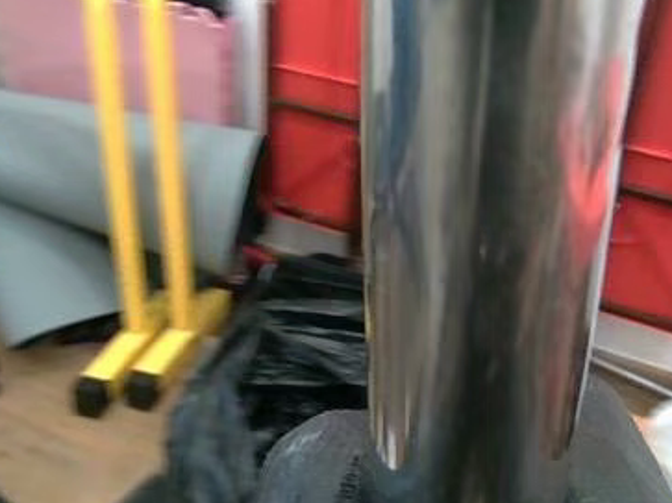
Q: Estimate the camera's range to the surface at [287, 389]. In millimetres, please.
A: The camera is 1031 mm from the surface at [287, 389].
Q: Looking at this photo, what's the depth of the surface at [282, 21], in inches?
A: Close to 51.4 in.
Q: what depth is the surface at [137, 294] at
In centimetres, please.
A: About 132.7 cm.
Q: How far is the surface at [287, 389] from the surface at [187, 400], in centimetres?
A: Close to 14.2 cm.
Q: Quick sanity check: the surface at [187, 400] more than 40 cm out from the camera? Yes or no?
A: yes
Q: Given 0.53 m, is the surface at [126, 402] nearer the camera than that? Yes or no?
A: no
